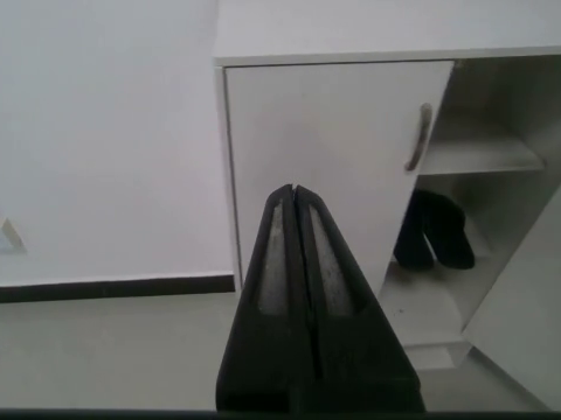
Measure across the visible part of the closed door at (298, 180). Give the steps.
Actual size: about 27.2 cm
Edge pixels: (235, 182), (416, 178)
Size in pixels = sqrt((416 - 235)^2 + (182 - 178)^2) = 181 px
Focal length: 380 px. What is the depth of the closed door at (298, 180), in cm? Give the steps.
Distance = focal length * actual size / size in pixels = 380 * 27.2 / 181 = 57.1 cm
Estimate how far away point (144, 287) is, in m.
1.184
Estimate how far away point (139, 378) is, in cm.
104.8
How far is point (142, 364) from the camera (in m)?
1.075
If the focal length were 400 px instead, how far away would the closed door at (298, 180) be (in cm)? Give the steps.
Distance = focal length * actual size / size in pixels = 400 * 27.2 / 181 = 60.1 cm
